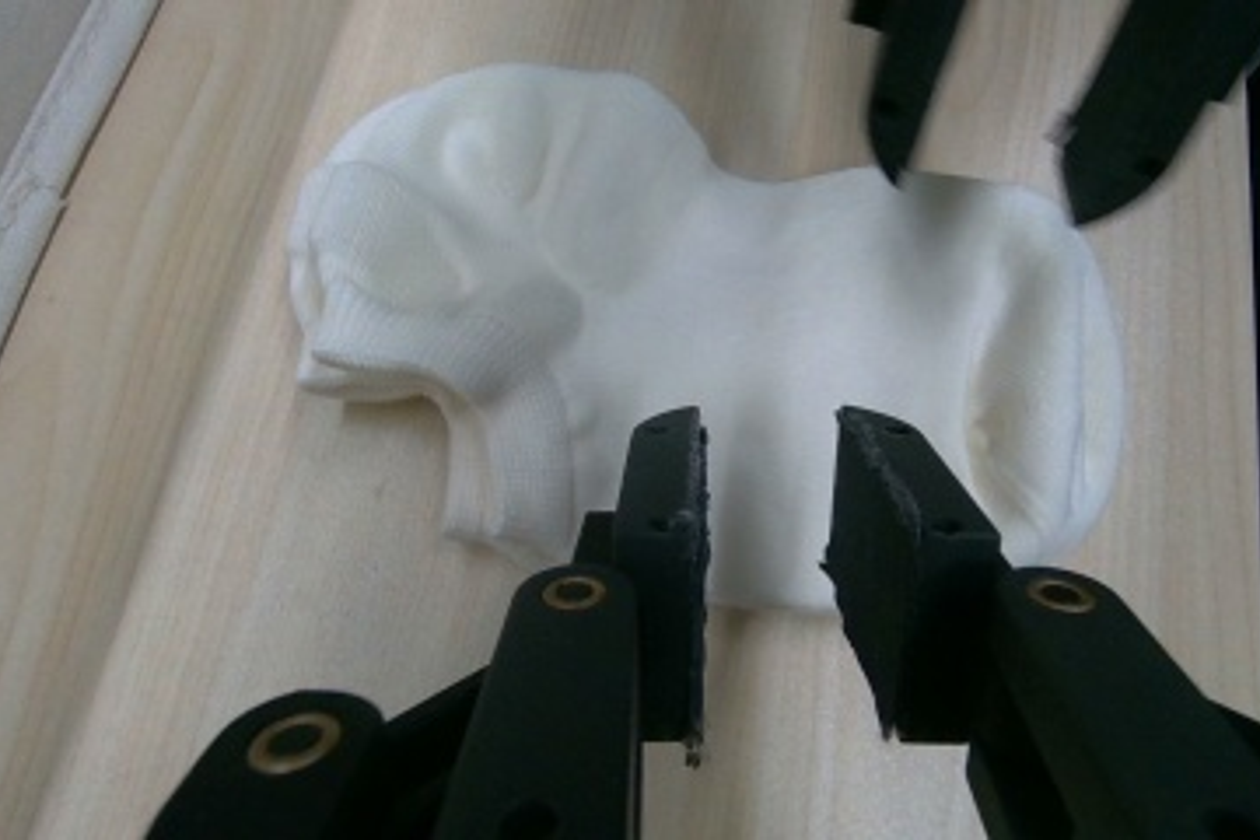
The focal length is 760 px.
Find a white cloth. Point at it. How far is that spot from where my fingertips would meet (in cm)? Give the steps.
Where the fingertips would meet: pixel (772, 464), depth ≈ 11.2 cm
White cloth: pixel (551, 278), depth ≈ 15.2 cm
Ahead = object depth - fingertip depth = 15.2 - 11.2 = 4.0 cm
Right of the fingertips ≈ -4.0 cm
Down from the fingertips ≈ -3.5 cm
Distance = sqrt(ahead^2 + right^2 + down^2) = sqrt(4.0^2 + (-4.0)^2 + (-3.5)^2) = 6.7 cm
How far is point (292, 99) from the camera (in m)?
0.158
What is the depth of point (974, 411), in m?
0.146
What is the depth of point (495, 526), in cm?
13.8
